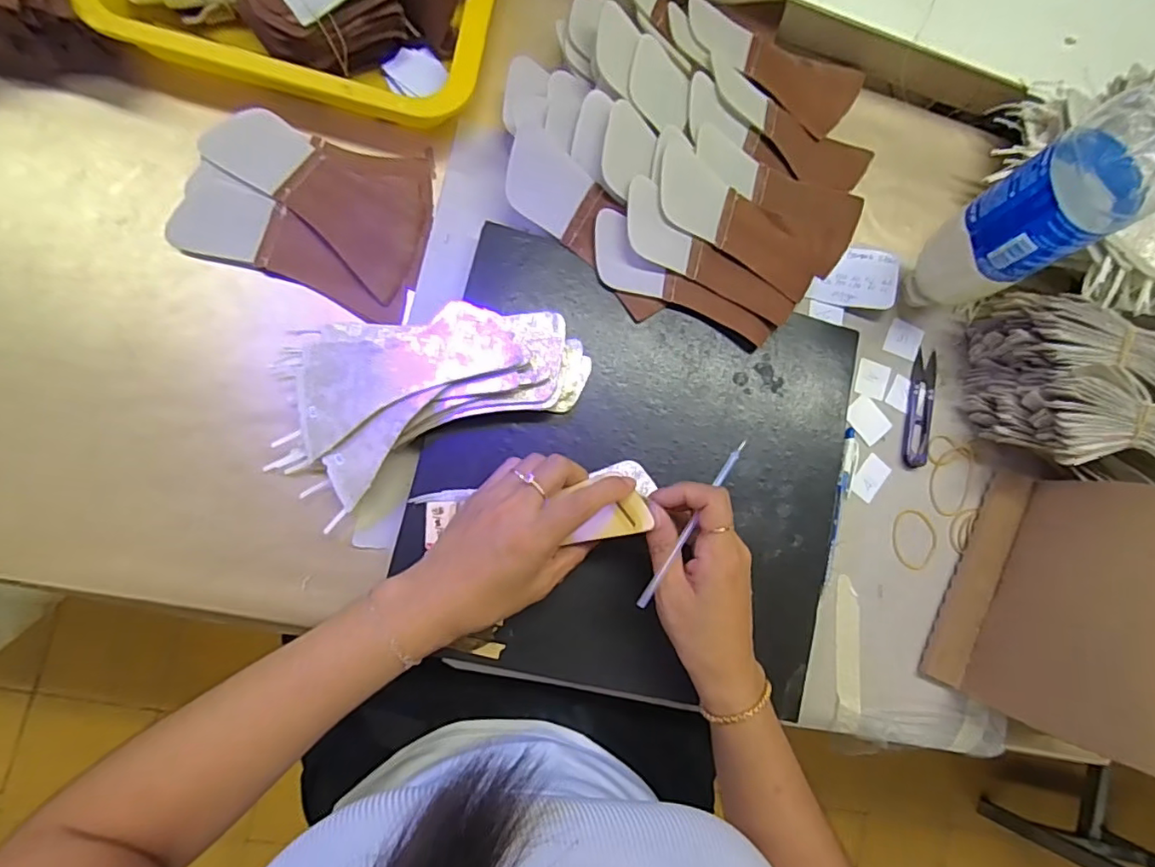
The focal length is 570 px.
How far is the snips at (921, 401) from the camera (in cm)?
47.2
